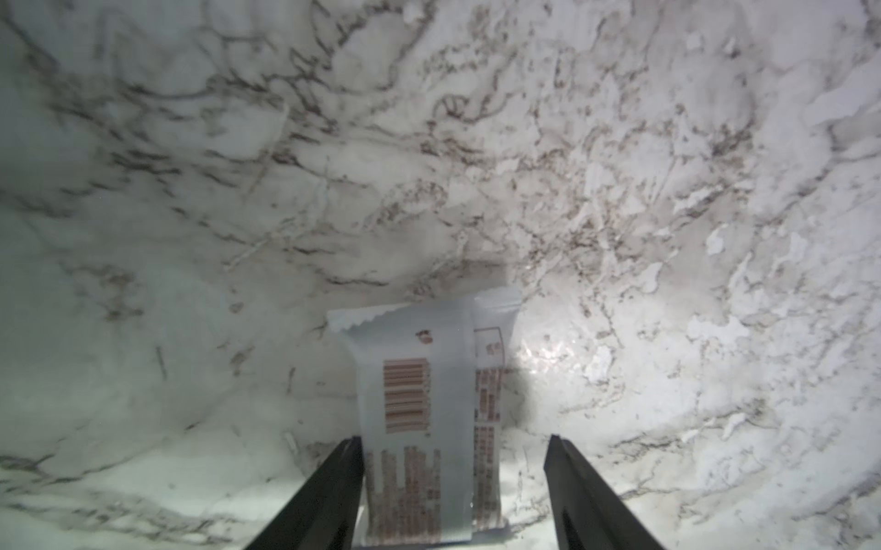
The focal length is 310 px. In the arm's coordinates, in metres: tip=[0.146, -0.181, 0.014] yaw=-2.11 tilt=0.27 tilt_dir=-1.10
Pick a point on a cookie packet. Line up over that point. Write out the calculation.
Cookie packet: pixel (419, 420)
Where the gripper would land: (450, 454)
Gap right in the picture ≈ -0.009 m
Gap up in the picture ≈ 0.019 m
Picture right, in the arm's axes = (cos(yaw), sin(yaw)) = (cos(-2.11), sin(-2.11)) = (-0.513, -0.858)
Picture up, in the arm's axes = (-sin(yaw), cos(yaw)) = (0.858, -0.513)
Move = gap right · picture right + gap up · picture up = -0.009 · (-0.513, -0.858) + 0.019 · (0.858, -0.513) = (0.021, -0.002) m
Target = tip + move = (0.146, -0.181) + (0.021, -0.002) = (0.167, -0.183) m
Length of the move = √(0.021² + (-0.002)²) = 0.021 m
Lined up before the move (within 0.02 m)? 0.021 ≥ 0.02, so no
